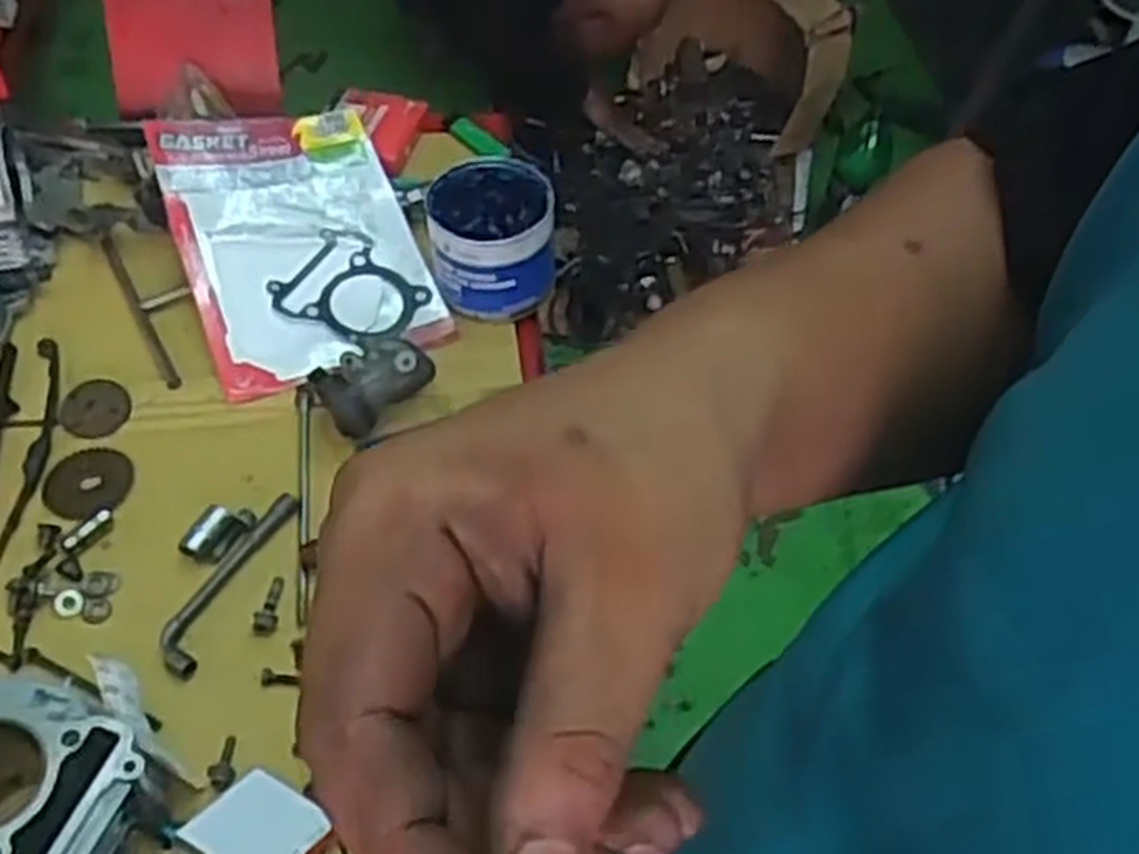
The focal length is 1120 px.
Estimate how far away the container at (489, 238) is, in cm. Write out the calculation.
Edges: (489, 157), (489, 321)
Real span ~ 13.4 cm
Span in the image = 321 - 157 = 164 px
Distance from the camera = focal length * real span / span in the image = 1120 * 13.4 / 164 = 91.5 cm
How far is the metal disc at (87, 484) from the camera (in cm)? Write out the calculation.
Edges: (43, 481), (134, 481)
Real span ~ 6.5 cm
Span in the image = 134 - 43 = 91 px
Distance from the camera = focal length * real span / span in the image = 1120 * 6.5 / 91 = 80.0 cm
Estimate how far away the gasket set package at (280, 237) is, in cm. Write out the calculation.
Edges: (162, 119), (253, 400)
Real span ~ 24.8 cm
Span in the image = sqrt((253 - 162)**2 + (400 - 119)**2) = 295 px
Distance from the camera = focal length * real span / span in the image = 1120 * 24.8 / 295 = 94.2 cm
